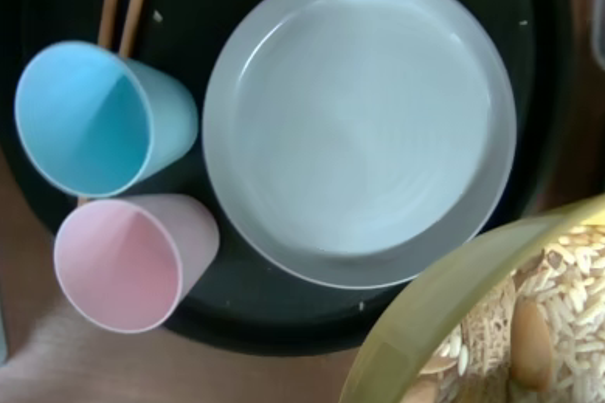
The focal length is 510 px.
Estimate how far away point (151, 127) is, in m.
0.250
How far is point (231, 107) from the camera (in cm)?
31.6
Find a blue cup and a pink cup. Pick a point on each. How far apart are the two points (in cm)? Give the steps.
Blue cup: pixel (106, 112), depth ≈ 31.0 cm
Pink cup: pixel (137, 242), depth ≈ 31.1 cm
Difference across the image ≈ 8.3 cm
Depth difference = 31.1 - 31.0 = 0.1 cm
Total distance = √(difference across the image² + depth difference²) = √(8.3² + 0.1²) = 8.3 cm
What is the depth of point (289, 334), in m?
0.359
